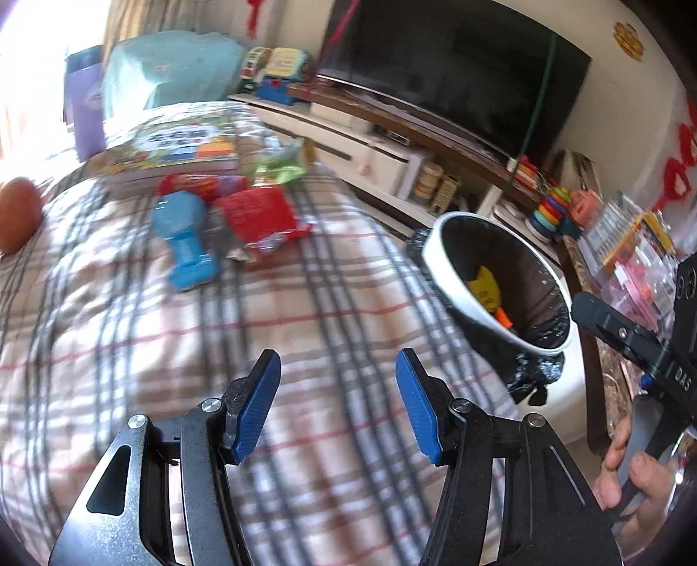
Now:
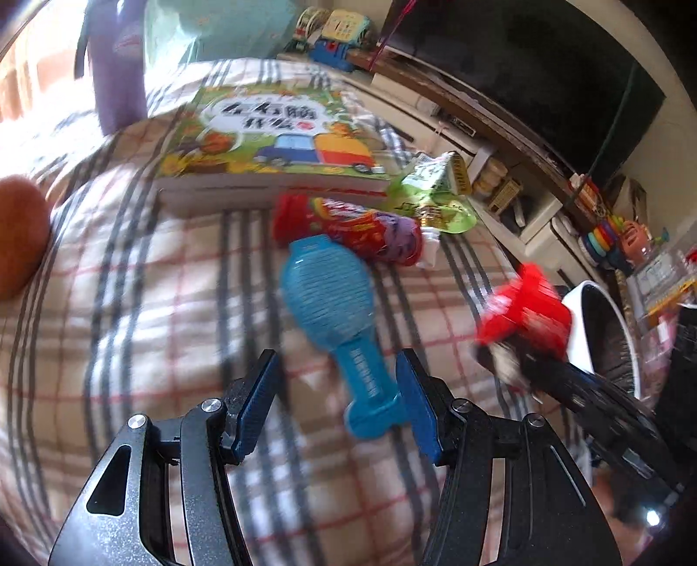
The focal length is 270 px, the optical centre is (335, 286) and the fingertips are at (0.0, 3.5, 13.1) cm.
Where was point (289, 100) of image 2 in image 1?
[193, 128]
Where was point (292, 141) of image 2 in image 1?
[184, 150]
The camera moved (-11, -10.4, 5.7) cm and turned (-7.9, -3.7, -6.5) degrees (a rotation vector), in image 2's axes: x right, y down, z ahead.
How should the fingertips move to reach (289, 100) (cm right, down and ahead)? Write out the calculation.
In image 1: (193, 128)
Lens distortion: too large to triangulate
Depth by eye ≈ 21.7 cm
Right of the camera ≈ -4.6 cm
Down from the camera ≈ -18.3 cm
Offset = (right, down, depth) - fingertips = (-4.6, -18.3, 21.7) - (0.0, 3.5, 13.1) = (-4.6, -21.8, 8.6) cm
Would the fingertips close on that exact spot? no
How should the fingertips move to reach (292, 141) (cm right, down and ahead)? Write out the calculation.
In image 1: (184, 150)
Lens distortion: too large to triangulate
Depth by eye ≈ 17.9 cm
Right of the camera ≈ -3.2 cm
Down from the camera ≈ -10.8 cm
Offset = (right, down, depth) - fingertips = (-3.2, -10.8, 17.9) - (0.0, 3.5, 13.1) = (-3.2, -14.3, 4.8) cm
Would the fingertips close on that exact spot? no
